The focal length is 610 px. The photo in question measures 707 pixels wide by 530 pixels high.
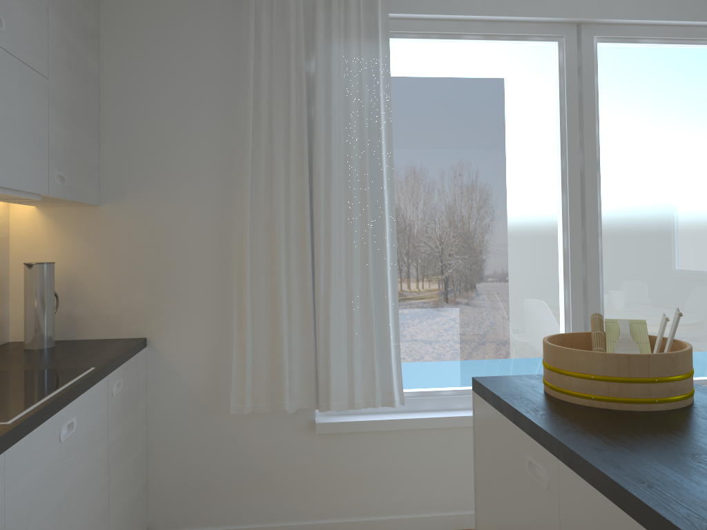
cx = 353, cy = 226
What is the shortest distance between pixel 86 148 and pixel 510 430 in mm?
2033

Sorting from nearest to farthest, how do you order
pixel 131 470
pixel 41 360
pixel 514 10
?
pixel 41 360 → pixel 131 470 → pixel 514 10

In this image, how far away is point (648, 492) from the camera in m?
1.01

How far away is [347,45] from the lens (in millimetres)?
2825

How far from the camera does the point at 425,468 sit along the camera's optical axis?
289 cm

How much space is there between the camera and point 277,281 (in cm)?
274

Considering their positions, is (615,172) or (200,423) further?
(615,172)

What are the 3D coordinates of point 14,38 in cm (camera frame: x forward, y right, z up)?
(191, -106, 59)

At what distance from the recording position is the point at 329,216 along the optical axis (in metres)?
2.77

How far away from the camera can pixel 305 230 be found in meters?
2.77

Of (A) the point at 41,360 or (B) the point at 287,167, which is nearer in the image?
(A) the point at 41,360

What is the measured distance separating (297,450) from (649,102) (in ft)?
8.13

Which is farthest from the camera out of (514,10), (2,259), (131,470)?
(514,10)

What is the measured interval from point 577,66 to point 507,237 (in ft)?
3.08

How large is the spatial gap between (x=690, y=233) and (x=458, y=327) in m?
1.32

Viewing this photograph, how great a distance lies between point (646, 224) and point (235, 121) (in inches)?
83.9

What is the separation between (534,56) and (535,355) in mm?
1506

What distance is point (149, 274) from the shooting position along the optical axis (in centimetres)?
278

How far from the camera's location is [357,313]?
9.08 feet

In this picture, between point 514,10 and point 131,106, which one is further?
point 514,10

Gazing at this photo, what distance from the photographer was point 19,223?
272cm

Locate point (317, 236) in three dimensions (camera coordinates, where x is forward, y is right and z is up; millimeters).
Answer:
(2761, -164, -45)

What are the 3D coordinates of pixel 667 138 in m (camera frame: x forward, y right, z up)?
(3.17, 1.63, 0.46)
